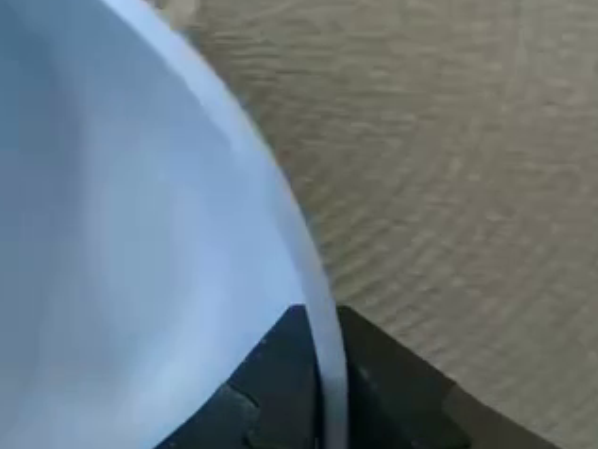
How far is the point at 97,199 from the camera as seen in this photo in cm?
11.8

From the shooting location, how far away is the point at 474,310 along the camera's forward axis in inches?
6.28

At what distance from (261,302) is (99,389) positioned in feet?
0.151

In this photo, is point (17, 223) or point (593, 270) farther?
point (593, 270)

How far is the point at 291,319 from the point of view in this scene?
98mm

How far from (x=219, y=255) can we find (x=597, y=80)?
0.099 m

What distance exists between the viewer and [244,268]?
11.1 centimetres

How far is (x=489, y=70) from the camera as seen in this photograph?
14.5 centimetres

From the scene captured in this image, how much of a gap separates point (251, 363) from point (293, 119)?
8.1cm

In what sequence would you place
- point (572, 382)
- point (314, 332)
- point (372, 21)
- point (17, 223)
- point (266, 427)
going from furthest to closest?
point (572, 382) > point (372, 21) > point (17, 223) > point (314, 332) > point (266, 427)

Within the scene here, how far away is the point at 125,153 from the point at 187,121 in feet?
0.058

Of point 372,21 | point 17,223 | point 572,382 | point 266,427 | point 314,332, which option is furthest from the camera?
point 572,382

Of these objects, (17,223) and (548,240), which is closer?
(17,223)

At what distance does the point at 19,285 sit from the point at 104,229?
24 millimetres

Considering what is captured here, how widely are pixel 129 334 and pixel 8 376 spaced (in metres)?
0.030

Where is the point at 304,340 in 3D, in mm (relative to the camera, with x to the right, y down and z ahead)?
(1, 17, 89)

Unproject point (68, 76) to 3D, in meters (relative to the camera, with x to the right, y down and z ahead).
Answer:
(-0.041, -0.026, 0.106)

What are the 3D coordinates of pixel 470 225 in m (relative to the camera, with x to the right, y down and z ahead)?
(0.042, 0.000, 0.154)

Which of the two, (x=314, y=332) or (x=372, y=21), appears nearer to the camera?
(x=314, y=332)

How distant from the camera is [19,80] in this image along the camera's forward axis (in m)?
0.108

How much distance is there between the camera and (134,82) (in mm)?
101

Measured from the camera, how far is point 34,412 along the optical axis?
13.0 centimetres

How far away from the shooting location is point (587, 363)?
16.3 centimetres
